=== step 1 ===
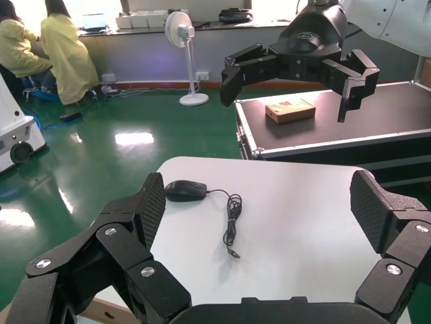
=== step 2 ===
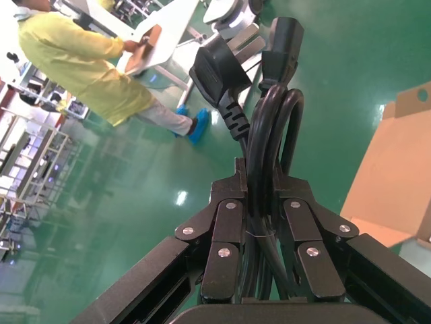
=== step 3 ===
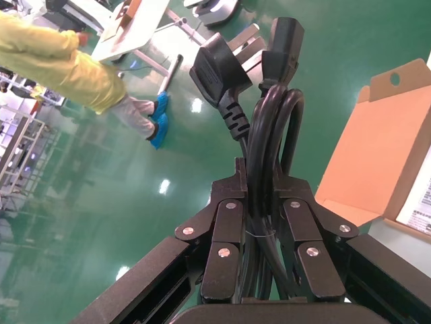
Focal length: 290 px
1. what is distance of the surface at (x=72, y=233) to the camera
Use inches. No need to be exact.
112
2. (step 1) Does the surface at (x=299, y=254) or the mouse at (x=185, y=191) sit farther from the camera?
mouse at (x=185, y=191)
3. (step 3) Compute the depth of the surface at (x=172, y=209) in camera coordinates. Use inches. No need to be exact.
80
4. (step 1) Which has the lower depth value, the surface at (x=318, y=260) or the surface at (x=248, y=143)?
surface at (x=318, y=260)
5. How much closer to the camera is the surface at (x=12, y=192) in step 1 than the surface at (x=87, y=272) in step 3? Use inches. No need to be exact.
13
